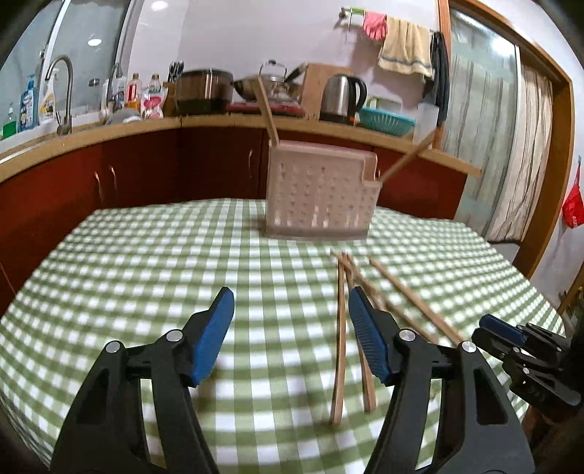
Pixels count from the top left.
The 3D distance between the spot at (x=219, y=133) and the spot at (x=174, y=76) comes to 59.2cm.
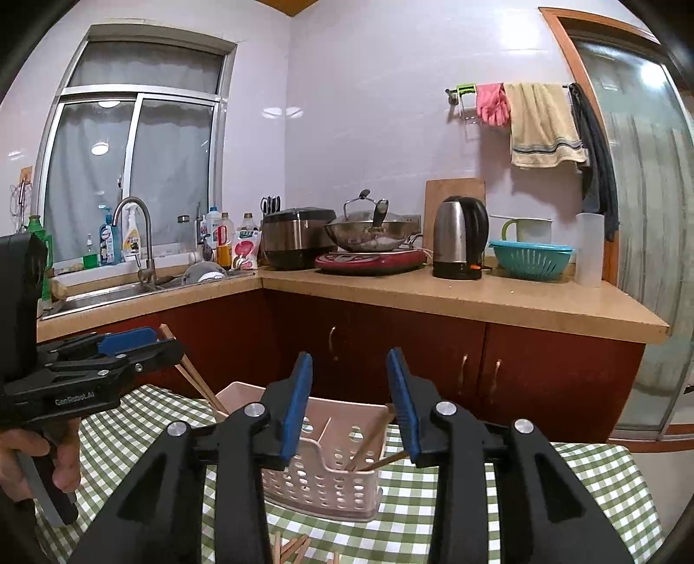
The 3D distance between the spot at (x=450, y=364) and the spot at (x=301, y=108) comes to 167.5cm.
